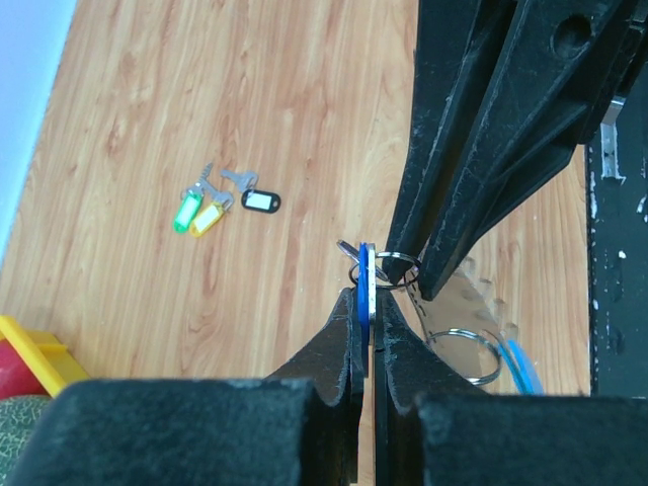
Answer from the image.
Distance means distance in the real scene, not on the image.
> Can you measure the spot at (301,77) to the spot at (509,274)? Tell me briefly.
roughly 31.2 cm
> How long would a straight line from the spot at (245,255) to the spot at (147,308) be? Tell me briefly.
Around 13.2 cm.
> How far is the spot at (636,68) located from the spot at (269,238)? Tell me briefly.
Best guess: 36.8 cm.
> Where along the depth axis is the spot at (147,308), counting from the camera? Tell me briefly.
Somewhere near 50.1 cm.
> Depth-wise, which is further back, the spot at (509,274) or the spot at (492,201)? Tell me briefly.
The spot at (509,274) is the more distant one.
